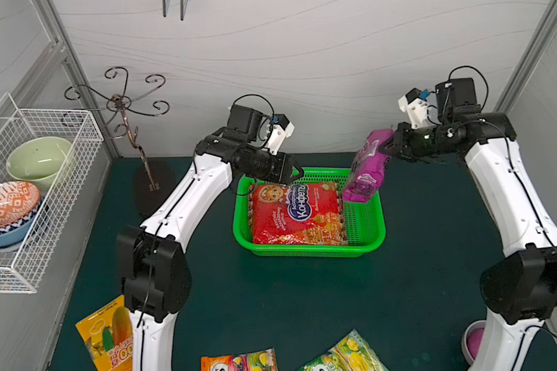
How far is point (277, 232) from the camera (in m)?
0.941
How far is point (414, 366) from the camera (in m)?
0.825
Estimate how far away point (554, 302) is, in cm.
54.1
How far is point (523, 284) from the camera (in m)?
0.502
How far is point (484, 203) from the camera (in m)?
1.127
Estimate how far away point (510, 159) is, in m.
0.567
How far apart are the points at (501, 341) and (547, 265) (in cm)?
13.5
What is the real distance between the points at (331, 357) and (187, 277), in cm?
41.5
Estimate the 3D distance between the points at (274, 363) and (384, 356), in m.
0.242
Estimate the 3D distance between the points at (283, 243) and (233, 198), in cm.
18.6
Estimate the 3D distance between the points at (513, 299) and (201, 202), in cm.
46.6
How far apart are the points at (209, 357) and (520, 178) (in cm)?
68.6
